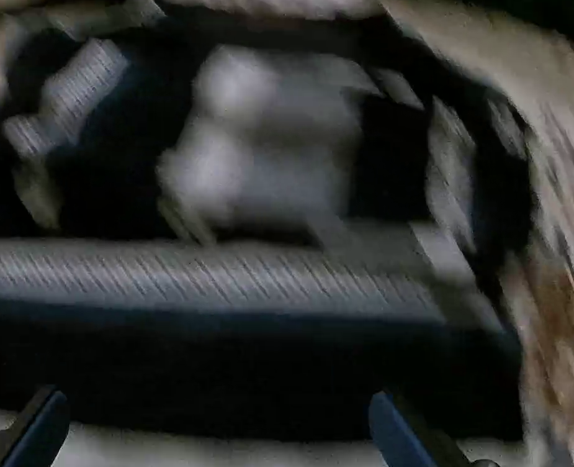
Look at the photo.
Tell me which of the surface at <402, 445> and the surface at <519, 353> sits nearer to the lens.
surface at <402, 445>
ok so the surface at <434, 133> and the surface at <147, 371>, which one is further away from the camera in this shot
surface at <434, 133>
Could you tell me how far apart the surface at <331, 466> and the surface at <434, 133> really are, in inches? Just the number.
9.5
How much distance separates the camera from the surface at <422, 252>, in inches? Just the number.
9.1
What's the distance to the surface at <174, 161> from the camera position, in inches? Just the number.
9.1
